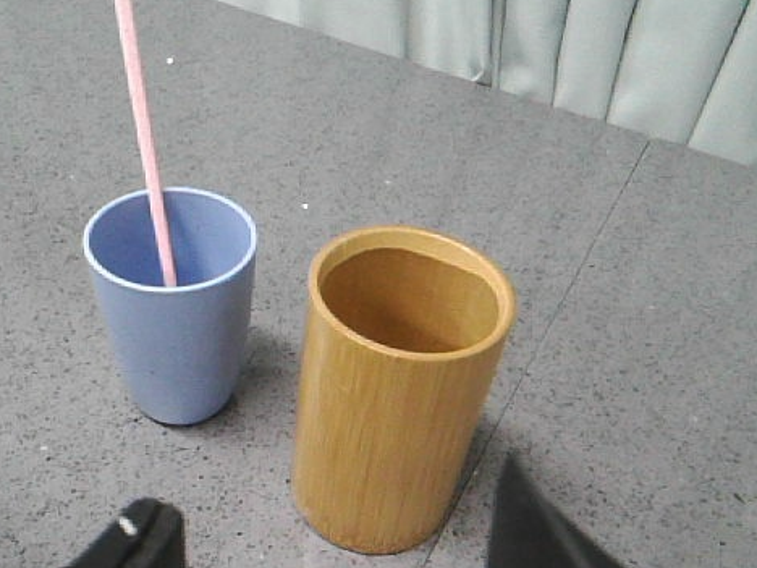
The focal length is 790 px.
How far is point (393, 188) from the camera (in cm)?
60.7
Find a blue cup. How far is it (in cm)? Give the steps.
Pixel: (177, 335)
Opposite edges: (101, 306), (249, 306)
Size in the image = 249 - 101 = 148 px
Real size ≈ 6.7 cm
Distance from the camera = focal length · real size / size in the image = 790 · 6.7 / 148 = 35.8 cm
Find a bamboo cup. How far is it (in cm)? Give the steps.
Pixel: (410, 309)
Opposite edges: (327, 538), (433, 234)
Size in the image = √((433 - 327)² + (538 - 234)²) = 322 px
Real size ≈ 14.7 cm
Distance from the camera = focal length · real size / size in the image = 790 · 14.7 / 322 = 36.1 cm
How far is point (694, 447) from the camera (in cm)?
43.8
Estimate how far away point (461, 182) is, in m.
0.620
